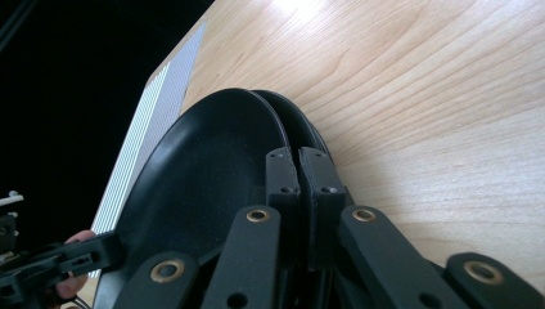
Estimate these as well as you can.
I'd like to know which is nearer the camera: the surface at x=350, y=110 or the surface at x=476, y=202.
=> surface at x=476, y=202
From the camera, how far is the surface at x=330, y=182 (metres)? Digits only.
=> 0.080
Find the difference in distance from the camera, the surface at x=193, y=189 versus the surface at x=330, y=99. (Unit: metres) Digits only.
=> 0.035
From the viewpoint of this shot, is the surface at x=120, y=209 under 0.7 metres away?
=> yep
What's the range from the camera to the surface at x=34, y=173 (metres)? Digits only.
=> 1.093
